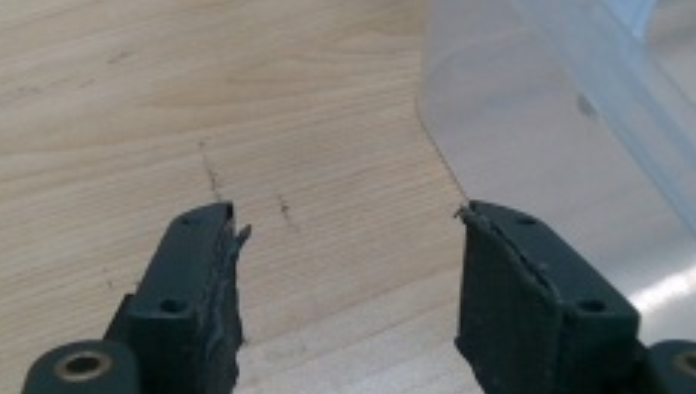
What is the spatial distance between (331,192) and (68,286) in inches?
3.71

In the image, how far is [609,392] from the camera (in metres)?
0.079

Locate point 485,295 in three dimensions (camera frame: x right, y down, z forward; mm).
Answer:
(20, 15, 101)

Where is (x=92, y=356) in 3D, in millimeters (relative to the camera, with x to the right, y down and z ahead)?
(-29, 18, 71)

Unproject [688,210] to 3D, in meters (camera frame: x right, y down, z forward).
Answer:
(0.056, 0.002, 0.115)

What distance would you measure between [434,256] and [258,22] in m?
0.124

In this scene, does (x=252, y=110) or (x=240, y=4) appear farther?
(x=240, y=4)

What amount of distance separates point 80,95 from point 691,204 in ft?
0.709

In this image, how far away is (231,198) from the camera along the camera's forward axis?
0.228 m

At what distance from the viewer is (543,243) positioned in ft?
0.307

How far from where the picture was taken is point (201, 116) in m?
0.246

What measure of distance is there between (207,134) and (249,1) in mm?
70

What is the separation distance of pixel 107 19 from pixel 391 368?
0.612ft

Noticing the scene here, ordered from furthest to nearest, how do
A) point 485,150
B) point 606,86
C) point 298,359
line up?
point 485,150, point 298,359, point 606,86

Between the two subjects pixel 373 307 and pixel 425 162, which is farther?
pixel 425 162

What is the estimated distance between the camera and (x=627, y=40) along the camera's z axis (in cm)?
12.9

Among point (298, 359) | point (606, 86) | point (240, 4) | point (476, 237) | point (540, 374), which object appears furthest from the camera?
point (240, 4)

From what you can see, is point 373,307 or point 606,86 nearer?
point 606,86

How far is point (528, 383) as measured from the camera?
0.085 meters

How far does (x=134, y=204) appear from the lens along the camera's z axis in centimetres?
22.6

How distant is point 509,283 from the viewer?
0.300ft

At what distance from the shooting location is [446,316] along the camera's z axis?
8.13 inches

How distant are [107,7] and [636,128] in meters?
0.228
